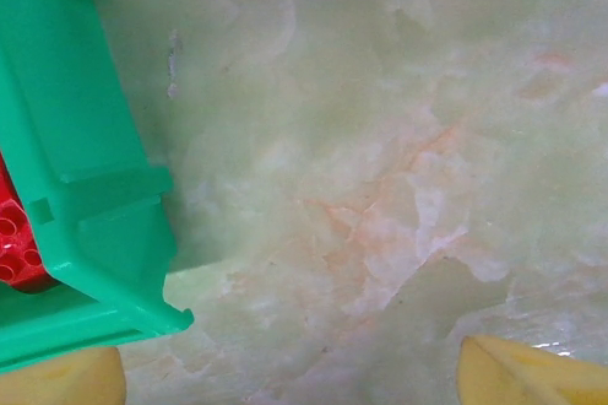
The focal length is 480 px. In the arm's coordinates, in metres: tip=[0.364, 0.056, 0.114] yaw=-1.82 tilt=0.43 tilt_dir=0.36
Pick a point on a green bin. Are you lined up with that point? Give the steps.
Green bin: at (45, 65)
Spot straight below the gripper: (353, 246)
Offset right in the picture ≈ -0.088 m
Offset up in the picture ≈ 0.069 m
Picture right, in the arm's axes = (cos(yaw), sin(yaw)) = (cos(-1.82), sin(-1.82)) = (-0.247, -0.969)
Picture up, in the arm's axes = (-sin(yaw), cos(yaw)) = (0.969, -0.247)
Move = offset right × picture right + offset up × picture up = -0.088 × (-0.247, -0.969) + 0.069 × (0.969, -0.247) = (0.089, 0.068) m
Target = tip + move = (0.364, 0.056) + (0.089, 0.068) = (0.453, 0.124) m
Length of the move = √(0.089² + 0.068²) = 0.112 m
Lined up (within 0.02 m)? 0.112 ≥ 0.02, so no
